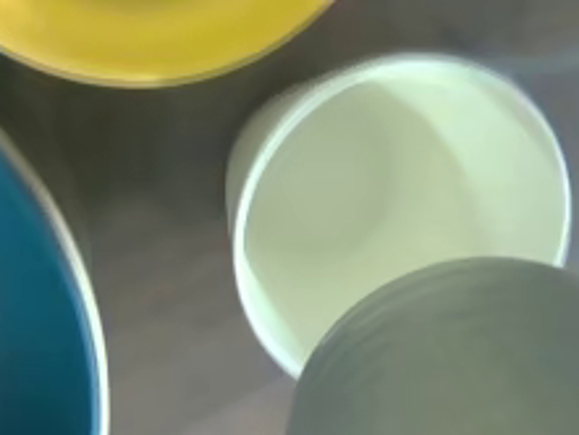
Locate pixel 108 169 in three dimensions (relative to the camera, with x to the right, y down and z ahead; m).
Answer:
(-0.056, -0.014, 0.262)

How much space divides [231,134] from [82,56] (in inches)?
3.04

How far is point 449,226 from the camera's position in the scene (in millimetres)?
288

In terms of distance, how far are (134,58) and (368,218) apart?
0.109 m

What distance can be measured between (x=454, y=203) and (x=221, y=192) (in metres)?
0.078

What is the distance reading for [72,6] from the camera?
0.219 m

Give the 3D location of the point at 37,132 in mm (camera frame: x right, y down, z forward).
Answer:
(-75, -25, 255)

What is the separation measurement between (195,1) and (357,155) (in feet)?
0.262

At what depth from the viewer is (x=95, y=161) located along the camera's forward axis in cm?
26.1

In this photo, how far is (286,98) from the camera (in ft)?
0.864

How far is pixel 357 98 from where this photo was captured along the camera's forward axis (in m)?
0.273

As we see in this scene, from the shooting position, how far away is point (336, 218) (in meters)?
0.281

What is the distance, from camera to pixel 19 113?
9.97 inches

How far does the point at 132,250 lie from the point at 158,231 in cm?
1.0

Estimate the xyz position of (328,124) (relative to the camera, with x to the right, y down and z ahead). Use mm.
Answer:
(12, -29, 273)

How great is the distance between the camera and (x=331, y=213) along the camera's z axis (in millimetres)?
280

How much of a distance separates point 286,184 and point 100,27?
0.083 metres

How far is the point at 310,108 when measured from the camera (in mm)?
262

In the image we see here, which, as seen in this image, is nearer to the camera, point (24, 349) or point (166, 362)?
point (24, 349)
